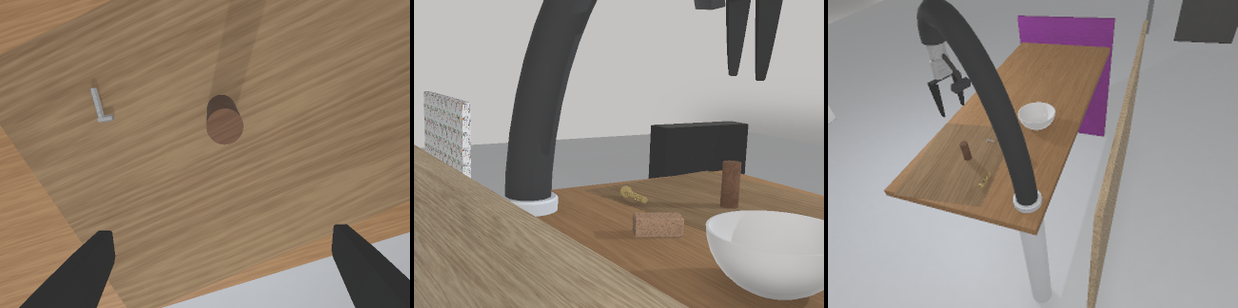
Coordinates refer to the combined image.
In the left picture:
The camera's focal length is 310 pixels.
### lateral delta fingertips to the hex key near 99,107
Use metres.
Left 0.12 metres.

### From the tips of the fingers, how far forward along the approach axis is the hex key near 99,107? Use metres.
0.19 metres.

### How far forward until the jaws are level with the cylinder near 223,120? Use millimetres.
132 millimetres.

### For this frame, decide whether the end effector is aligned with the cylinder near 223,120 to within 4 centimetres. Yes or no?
Yes.

